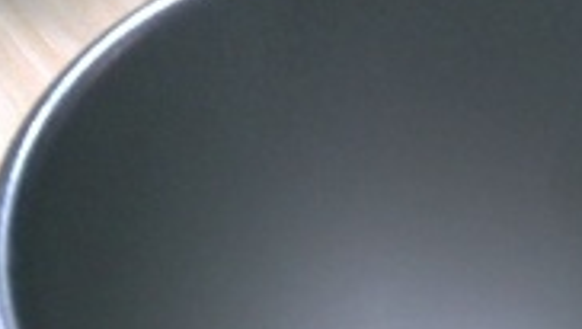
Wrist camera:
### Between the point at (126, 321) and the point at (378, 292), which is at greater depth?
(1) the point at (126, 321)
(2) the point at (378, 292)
(2) the point at (378, 292)

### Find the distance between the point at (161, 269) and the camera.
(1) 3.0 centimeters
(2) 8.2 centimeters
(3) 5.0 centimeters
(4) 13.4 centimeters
(2) 8.2 centimeters

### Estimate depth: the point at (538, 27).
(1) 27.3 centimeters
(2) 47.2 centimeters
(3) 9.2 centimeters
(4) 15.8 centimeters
(3) 9.2 centimeters

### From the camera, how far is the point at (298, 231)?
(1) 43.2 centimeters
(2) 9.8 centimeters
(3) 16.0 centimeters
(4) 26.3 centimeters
(2) 9.8 centimeters

